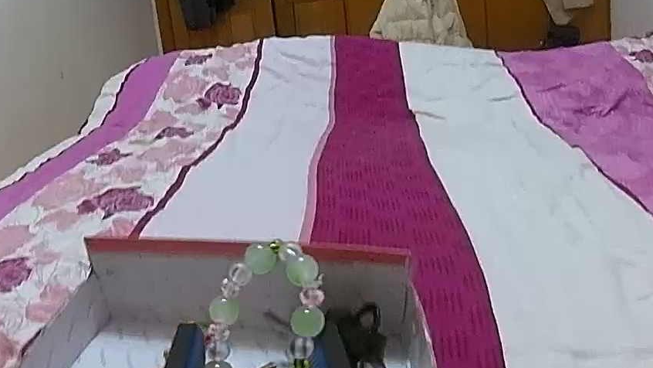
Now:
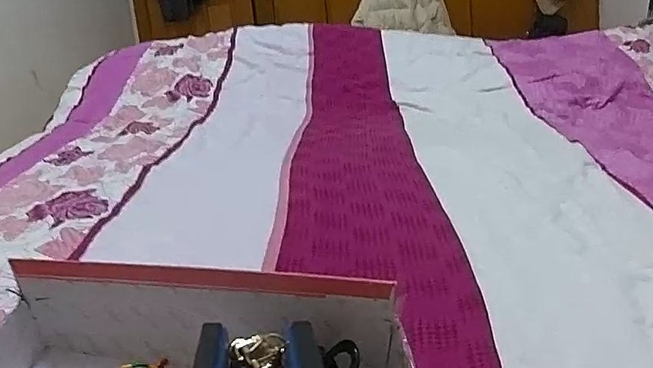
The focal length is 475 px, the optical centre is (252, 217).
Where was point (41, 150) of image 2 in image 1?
[80, 151]
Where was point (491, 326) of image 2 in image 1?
[490, 296]
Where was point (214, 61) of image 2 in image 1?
[242, 70]
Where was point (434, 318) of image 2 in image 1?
[443, 291]
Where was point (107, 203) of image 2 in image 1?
[152, 198]
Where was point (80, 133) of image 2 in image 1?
[117, 136]
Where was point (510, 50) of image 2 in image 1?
[520, 61]
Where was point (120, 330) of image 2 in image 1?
[179, 298]
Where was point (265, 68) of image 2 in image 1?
[291, 77]
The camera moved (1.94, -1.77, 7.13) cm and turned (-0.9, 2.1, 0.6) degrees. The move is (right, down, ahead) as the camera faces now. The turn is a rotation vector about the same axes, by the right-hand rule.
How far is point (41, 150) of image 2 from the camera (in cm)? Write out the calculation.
Match in image 1: (80, 151)
Lens distortion: too large to triangulate
Depth by eye ~ 89.0 cm
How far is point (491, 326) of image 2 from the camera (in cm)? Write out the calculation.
Match in image 1: (490, 296)
Lens distortion: too large to triangulate
Depth by eye ~ 31.4 cm
